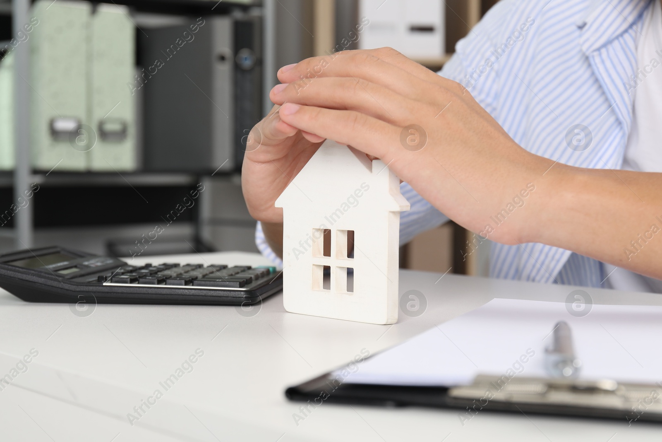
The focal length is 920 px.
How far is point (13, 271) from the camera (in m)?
0.71
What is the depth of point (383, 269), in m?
0.65
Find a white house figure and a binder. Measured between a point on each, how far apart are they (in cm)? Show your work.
White house figure: at (341, 238), depth ≈ 67.3 cm
Binder: at (111, 89), depth ≈ 165.7 cm
Difference across the image ≈ 47.6 cm
Depth difference = 165.7 − 67.3 = 98.4 cm
Straight-line distance = √(difference across the image² + depth difference²) = √(47.6² + 98.4²) = 109.3 cm
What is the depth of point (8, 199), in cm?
170.6
